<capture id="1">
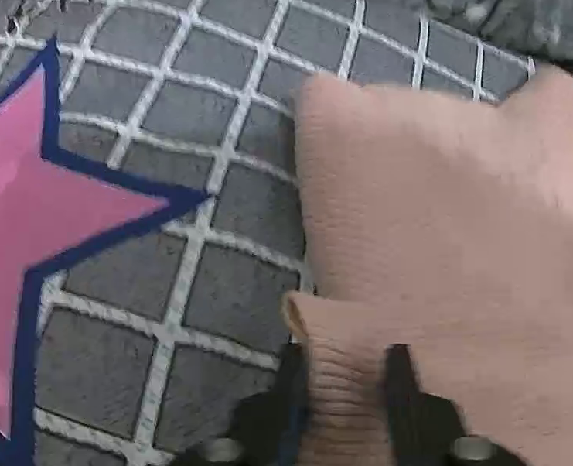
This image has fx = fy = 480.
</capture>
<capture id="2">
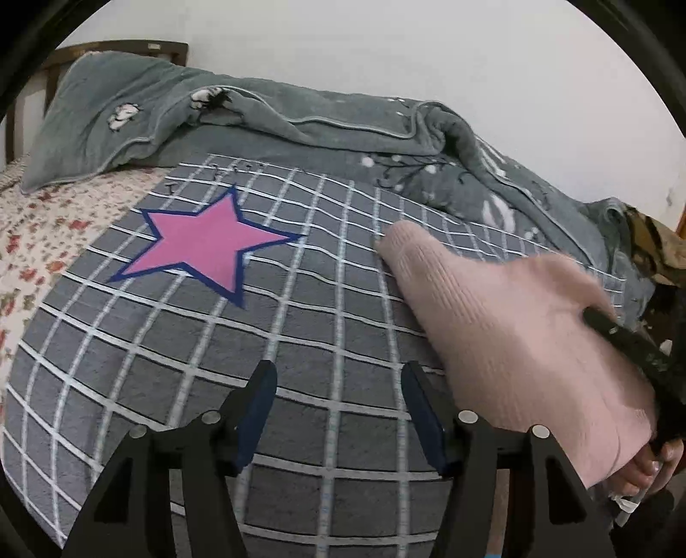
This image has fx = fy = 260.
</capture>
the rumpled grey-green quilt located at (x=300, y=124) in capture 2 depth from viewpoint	352 millimetres
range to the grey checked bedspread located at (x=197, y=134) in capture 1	193 millimetres
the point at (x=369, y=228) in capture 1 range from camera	151 millimetres
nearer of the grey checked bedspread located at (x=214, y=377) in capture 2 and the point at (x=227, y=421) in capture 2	the point at (x=227, y=421) in capture 2
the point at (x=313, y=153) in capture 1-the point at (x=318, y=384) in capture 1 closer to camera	the point at (x=318, y=384) in capture 1
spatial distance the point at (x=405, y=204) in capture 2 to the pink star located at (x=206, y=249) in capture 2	309 millimetres
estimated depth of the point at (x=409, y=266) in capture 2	237 millimetres
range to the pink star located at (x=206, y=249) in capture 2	209 millimetres
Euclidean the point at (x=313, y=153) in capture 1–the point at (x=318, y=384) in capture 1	87 millimetres
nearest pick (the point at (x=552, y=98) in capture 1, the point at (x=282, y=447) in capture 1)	the point at (x=282, y=447) in capture 1
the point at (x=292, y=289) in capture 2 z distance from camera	204 millimetres
